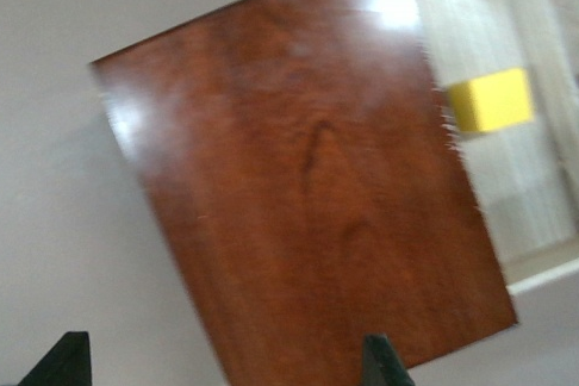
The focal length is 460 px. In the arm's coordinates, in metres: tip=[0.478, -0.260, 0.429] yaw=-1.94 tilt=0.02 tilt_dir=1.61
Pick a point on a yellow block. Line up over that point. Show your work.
Yellow block: pixel (491, 101)
Going straight down, the gripper lands at: (247, 232)
Error right in the image ≈ 0.229 m
Error up in the image ≈ 0.109 m
Image right, in the arm's axes = (cos(yaw), sin(yaw)) = (cos(-1.94), sin(-1.94)) = (-0.361, -0.933)
Image up, in the arm's axes = (-sin(yaw), cos(yaw)) = (0.933, -0.361)
Move = error right × image right + error up × image up = 0.229 × (-0.361, -0.933) + 0.109 × (0.933, -0.361) = (0.019, -0.253) m
New position = tip + move = (0.478, -0.260) + (0.019, -0.253) = (0.497, -0.513) m
Distance to move = √(0.019² + (-0.253)²) = 0.254 m
Lined up before the move (within 0.02 m)? 0.254 ≥ 0.02, so no
